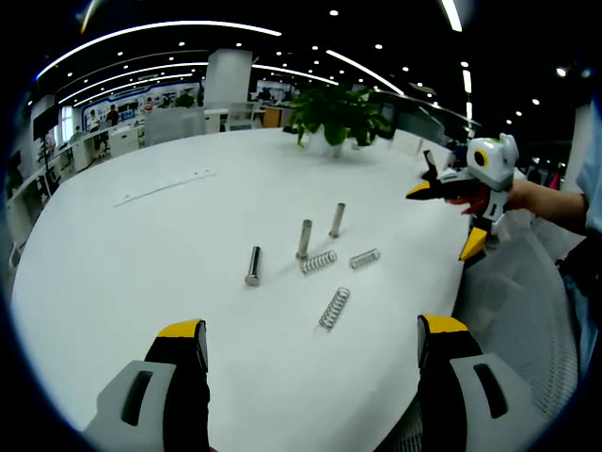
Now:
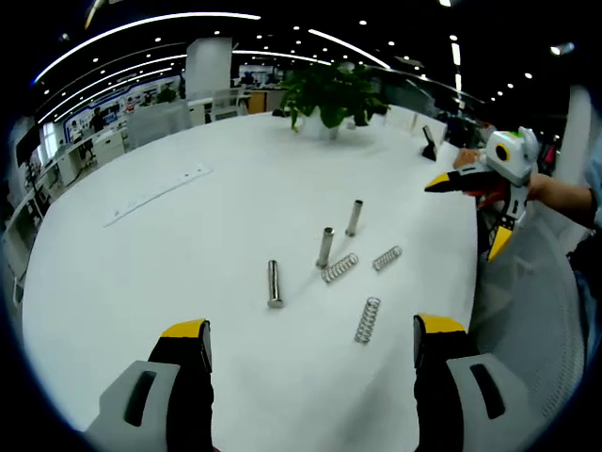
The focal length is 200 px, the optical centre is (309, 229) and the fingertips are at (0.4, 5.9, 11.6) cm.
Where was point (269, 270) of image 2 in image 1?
[252, 254]
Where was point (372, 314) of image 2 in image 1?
[340, 303]
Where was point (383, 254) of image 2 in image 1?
[361, 254]
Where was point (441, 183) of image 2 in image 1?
[422, 190]
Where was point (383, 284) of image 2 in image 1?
[357, 281]
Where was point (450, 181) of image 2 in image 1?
[430, 188]
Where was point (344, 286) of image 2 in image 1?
[320, 278]
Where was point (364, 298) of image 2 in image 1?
[335, 288]
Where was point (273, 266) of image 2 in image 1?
[256, 250]
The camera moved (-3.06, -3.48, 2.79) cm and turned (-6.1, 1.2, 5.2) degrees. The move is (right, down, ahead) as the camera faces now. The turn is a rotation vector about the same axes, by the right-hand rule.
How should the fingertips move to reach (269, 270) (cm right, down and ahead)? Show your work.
Same point in image 1: (252, 254)
Lens distortion: small
Without the rotation = (252, 254) rotated by (6.1, -1.2, -5.2) degrees = (250, 238)
Shift in y = 238 - 270 = -32 px
Pixels from centre = 238 - 229 = 9 px
Depth = (focal length × move down - pixels from centre × move ahead) / shift = (200 × (-3.48) - 9 × 2.79) / (-32) = (-696 - 25.11) / (-32) = -721.11 / (-32) = 22.5 cm
Right of the camera ≈ -4.6 cm
Down from the camera ≈ 4.8 cm
From the fingertips = (right, down, depth) - fingertips = (-4.6, 4.8, 22.5) - (0.4, 5.9, 11.6) = (-5.0, -1.1, 10.9) cm
Between the fingers? no
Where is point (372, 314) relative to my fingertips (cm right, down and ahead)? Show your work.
Same point in image 1: (340, 303)
Lens distortion: too large to triangulate
Depth by eye ≈ 20.1 cm
Right of the camera ≈ 7.1 cm
Down from the camera ≈ 9.6 cm
From the fingertips = (right, down, depth) - fingertips = (7.1, 9.6, 20.1) - (0.4, 5.9, 11.6) = (6.7, 3.7, 8.5) cm
Between the fingers? no
